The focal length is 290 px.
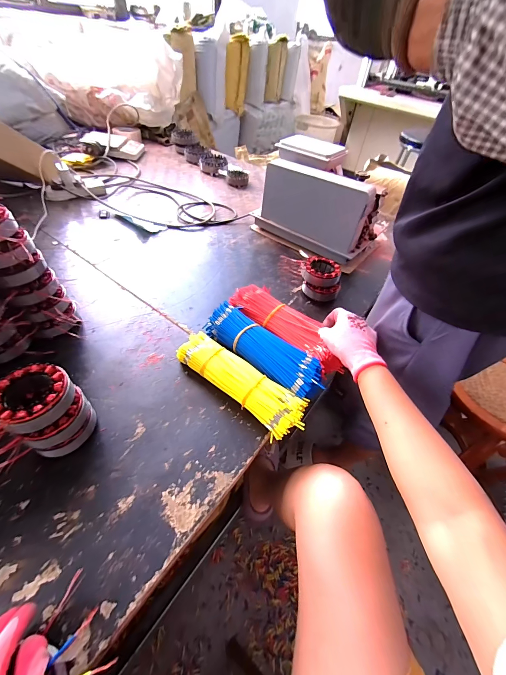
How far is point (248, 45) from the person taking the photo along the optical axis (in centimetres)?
168.3

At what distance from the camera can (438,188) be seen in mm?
366

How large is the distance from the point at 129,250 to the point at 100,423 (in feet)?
1.644

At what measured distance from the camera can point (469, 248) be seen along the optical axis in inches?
13.43

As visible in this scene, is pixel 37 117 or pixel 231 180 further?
pixel 37 117

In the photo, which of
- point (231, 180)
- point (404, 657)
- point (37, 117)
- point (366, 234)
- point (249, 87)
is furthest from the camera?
point (249, 87)

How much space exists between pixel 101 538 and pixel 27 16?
226.6 cm

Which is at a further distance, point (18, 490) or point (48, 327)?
point (48, 327)

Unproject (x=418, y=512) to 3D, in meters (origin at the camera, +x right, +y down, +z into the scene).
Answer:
(0.179, 0.189, 0.316)

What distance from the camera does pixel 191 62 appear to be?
1.502 m

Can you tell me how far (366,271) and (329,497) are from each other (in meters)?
0.613

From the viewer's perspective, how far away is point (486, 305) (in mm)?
366

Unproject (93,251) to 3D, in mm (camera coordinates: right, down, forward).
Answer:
(-415, -225, 763)

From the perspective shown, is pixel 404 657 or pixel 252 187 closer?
pixel 404 657

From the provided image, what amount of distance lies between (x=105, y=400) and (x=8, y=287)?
0.254 m

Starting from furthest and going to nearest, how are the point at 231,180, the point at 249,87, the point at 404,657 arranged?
the point at 249,87, the point at 231,180, the point at 404,657

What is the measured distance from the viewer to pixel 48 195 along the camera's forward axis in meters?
0.895

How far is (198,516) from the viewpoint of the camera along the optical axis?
385 millimetres

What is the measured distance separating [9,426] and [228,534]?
2.356ft

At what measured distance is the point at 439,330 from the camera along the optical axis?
40.4 centimetres

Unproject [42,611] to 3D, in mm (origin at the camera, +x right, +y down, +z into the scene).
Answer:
(-226, 294, 314)

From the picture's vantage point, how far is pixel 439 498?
30.0 centimetres

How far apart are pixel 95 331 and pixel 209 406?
0.294 meters
